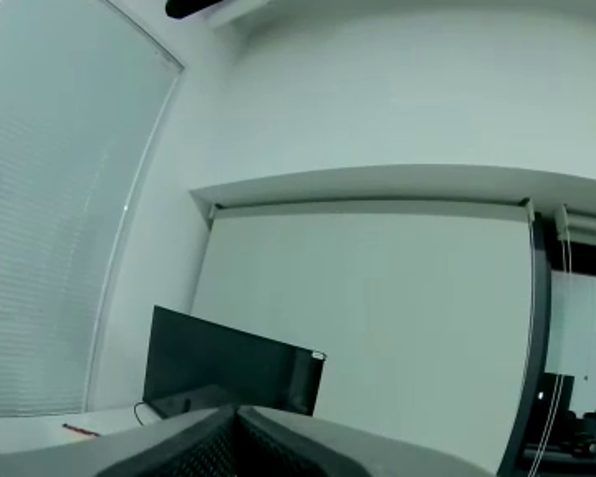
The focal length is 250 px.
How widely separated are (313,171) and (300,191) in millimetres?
143

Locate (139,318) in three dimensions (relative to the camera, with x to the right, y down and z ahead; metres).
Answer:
(-0.678, 0.340, 0.899)

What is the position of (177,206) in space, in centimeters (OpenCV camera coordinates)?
(-56.7, -17.1, 111.7)

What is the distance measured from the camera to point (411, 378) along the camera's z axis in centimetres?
72.2

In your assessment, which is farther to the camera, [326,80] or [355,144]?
[326,80]

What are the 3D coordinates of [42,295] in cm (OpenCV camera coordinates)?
(-85.9, 16.6, 55.5)

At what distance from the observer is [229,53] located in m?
1.47

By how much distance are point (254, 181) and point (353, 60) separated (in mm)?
752

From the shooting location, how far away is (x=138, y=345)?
2.875 feet

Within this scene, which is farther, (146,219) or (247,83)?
(247,83)

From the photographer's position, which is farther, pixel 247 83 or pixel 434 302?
pixel 247 83

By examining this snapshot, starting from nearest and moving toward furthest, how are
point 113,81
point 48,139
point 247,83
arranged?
point 48,139, point 113,81, point 247,83

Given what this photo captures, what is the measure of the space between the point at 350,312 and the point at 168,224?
2.862 feet

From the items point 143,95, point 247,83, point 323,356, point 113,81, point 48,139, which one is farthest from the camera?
point 247,83

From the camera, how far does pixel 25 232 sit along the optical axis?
523 mm

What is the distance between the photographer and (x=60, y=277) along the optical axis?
0.62 m

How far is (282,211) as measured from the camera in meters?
1.11

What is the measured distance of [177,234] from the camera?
111.0 centimetres

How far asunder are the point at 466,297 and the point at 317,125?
0.82 meters

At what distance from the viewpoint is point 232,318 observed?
1018 mm

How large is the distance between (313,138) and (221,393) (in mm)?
952

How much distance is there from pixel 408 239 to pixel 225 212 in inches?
32.70

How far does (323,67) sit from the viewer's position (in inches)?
45.70
